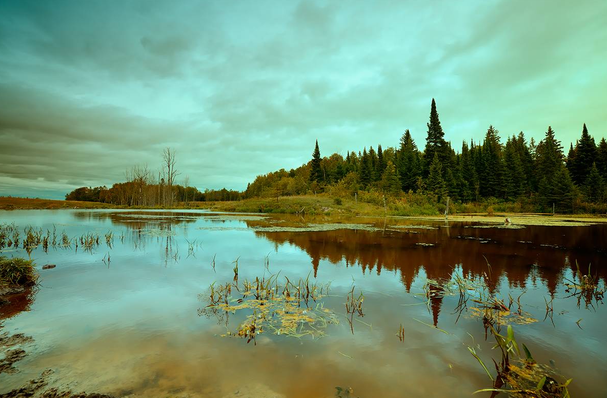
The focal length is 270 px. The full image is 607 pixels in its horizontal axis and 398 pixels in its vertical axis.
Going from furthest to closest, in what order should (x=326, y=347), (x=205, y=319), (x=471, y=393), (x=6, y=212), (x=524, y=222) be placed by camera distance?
(x=6, y=212), (x=524, y=222), (x=205, y=319), (x=326, y=347), (x=471, y=393)

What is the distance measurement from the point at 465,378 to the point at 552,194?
5220 centimetres

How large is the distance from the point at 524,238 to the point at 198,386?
1940 centimetres

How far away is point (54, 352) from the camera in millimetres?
3890

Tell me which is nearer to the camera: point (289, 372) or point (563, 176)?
point (289, 372)

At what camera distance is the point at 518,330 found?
4.87m

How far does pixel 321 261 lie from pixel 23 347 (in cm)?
797

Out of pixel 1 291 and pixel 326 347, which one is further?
pixel 1 291

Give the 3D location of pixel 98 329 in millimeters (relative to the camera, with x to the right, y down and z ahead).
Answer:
(-3575, 2277, 4701)

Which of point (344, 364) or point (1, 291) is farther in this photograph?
point (1, 291)

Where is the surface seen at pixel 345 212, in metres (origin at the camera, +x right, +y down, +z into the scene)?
(6.25, 1.98, 39.83)

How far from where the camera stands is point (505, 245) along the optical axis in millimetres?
13649

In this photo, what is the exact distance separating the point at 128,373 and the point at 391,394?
3.29 m

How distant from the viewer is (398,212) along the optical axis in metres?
39.1

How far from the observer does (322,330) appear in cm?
477

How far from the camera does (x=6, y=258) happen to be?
7.39 meters

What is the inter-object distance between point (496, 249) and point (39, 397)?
49.9ft

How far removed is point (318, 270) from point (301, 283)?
183 centimetres

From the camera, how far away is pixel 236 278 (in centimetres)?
757

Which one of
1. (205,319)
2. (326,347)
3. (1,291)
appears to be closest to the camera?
(326,347)

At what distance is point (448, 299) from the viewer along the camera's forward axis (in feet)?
20.9

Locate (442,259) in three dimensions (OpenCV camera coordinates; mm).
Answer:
(5366, 2364, 10461)

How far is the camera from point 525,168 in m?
56.5
